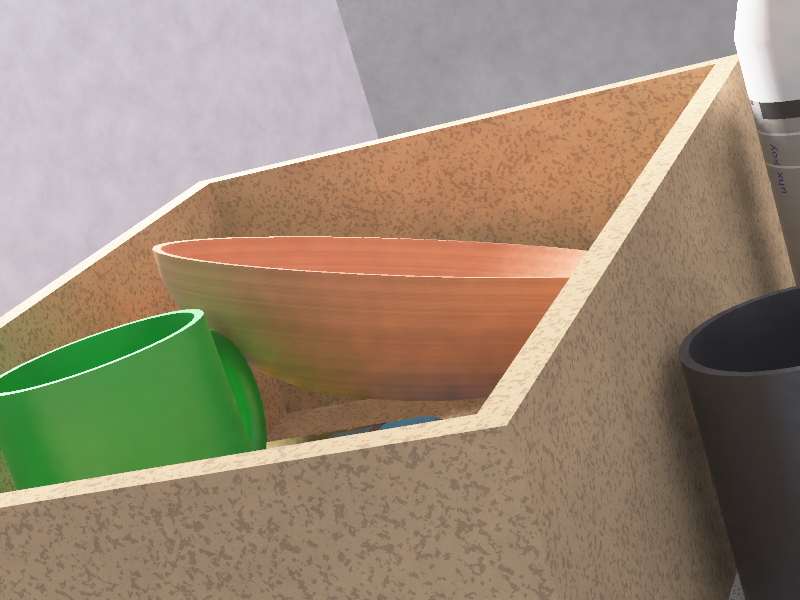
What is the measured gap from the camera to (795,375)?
18.68 inches

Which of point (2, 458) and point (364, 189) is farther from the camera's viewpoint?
point (364, 189)

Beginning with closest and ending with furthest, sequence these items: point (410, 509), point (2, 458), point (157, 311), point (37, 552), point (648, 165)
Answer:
point (410, 509)
point (37, 552)
point (648, 165)
point (2, 458)
point (157, 311)

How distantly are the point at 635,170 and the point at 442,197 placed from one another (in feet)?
0.288

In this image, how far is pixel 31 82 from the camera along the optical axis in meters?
3.602

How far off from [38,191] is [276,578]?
3277 mm

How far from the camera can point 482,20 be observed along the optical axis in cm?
107.7

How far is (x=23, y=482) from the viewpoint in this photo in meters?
0.544

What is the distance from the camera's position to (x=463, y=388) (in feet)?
2.022

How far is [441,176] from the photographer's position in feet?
2.539

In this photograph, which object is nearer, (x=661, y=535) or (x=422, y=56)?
(x=661, y=535)

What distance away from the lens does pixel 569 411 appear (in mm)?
429

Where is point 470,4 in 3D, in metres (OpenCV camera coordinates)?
(0.043, -0.181, 1.076)

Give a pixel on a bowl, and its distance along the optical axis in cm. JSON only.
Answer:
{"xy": [371, 312], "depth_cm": 57.8}

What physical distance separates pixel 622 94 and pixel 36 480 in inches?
12.50

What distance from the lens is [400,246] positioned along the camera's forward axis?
2.479ft

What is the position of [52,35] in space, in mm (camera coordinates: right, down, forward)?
(-720, -548, 3643)

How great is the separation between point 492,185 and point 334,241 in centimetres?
7.5
